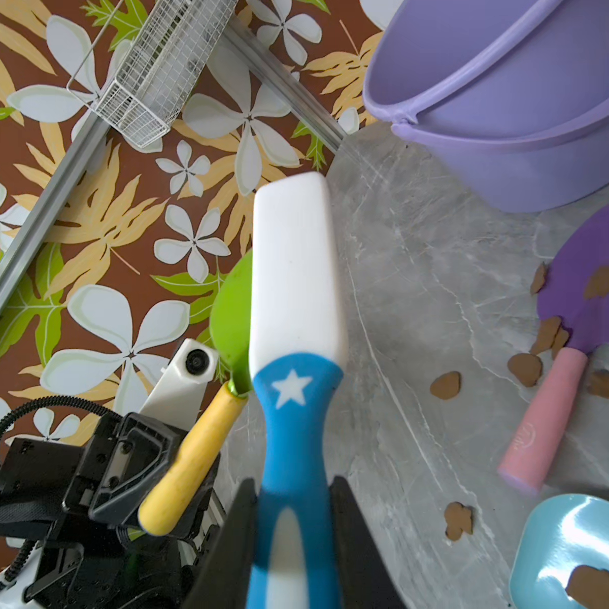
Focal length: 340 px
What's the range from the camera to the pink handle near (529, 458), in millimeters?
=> 226 mm
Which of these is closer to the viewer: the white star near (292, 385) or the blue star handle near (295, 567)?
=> the blue star handle
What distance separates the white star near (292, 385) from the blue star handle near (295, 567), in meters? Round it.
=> 0.04 m
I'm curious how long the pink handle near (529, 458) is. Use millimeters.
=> 103 mm
